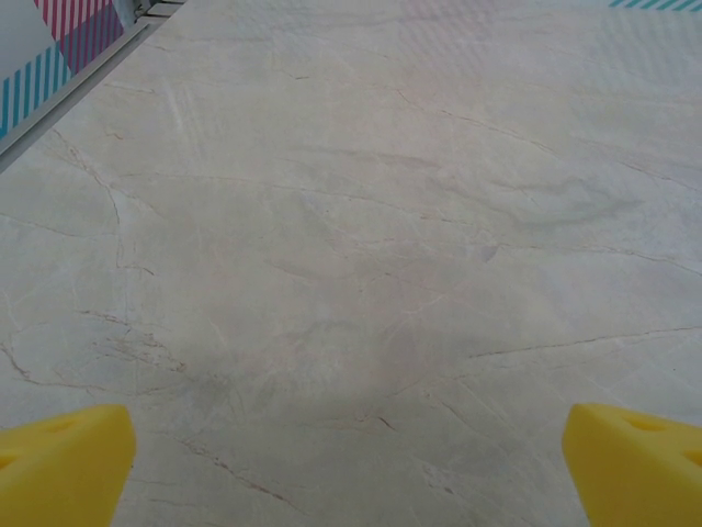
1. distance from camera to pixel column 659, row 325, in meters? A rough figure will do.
It's 0.17 m away.
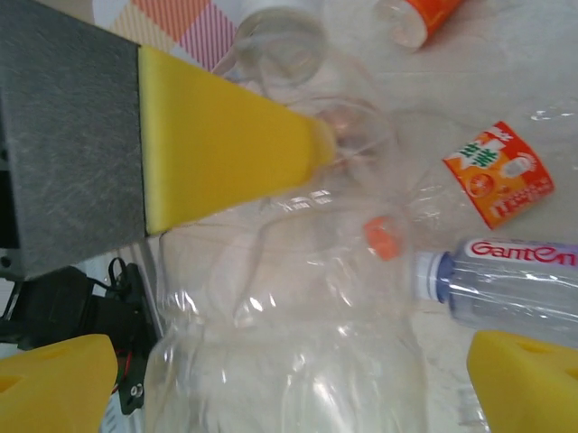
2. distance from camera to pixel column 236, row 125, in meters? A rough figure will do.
It's 0.08 m away.
